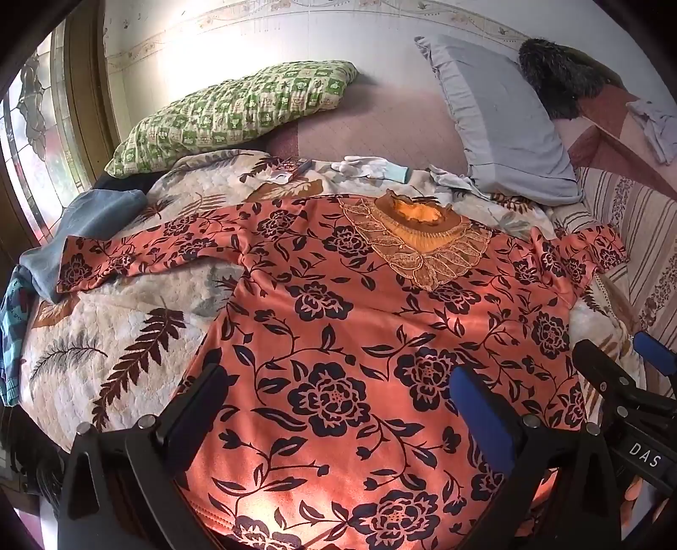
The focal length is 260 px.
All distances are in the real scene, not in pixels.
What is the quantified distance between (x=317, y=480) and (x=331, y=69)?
2.500 ft

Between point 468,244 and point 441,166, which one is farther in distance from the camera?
point 441,166

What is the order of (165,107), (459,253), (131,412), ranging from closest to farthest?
(131,412)
(459,253)
(165,107)

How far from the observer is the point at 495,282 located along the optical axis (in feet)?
1.155

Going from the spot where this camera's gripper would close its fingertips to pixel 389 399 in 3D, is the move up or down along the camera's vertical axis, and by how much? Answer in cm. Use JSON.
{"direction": "down", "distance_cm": 6.7}

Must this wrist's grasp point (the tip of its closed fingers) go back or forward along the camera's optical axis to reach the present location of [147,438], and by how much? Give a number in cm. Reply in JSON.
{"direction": "back", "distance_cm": 7.7}

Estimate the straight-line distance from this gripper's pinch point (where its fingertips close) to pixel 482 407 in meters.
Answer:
0.076

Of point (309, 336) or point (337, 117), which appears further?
point (337, 117)

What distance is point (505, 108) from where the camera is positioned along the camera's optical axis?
0.433 metres

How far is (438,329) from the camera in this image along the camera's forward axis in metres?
0.284

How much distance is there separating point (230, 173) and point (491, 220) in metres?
0.610

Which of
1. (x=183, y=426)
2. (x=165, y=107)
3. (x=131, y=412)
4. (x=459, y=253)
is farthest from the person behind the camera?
(x=165, y=107)

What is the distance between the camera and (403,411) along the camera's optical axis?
0.728ft

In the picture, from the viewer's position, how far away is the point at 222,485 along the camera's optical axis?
0.167 meters

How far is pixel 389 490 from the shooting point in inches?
6.85

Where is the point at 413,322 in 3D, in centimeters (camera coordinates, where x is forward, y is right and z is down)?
(28.1, 8.4, 3.4)

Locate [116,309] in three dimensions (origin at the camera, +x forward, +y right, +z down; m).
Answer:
(0.271, -0.315, 0.026)

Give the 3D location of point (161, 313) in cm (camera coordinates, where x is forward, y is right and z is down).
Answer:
(27.7, -22.4, 2.8)

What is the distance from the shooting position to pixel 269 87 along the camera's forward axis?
0.458 m

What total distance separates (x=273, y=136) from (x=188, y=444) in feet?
2.308

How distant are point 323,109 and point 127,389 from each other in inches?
26.37

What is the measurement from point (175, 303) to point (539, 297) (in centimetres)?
53.0

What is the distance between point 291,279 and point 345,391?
0.159m

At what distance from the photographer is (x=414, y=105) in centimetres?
53.8

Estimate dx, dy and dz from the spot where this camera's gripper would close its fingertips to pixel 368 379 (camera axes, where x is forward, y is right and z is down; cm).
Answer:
(11.1, 3.0, 5.1)

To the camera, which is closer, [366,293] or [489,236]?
[366,293]

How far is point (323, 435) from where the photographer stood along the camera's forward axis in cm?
20.6
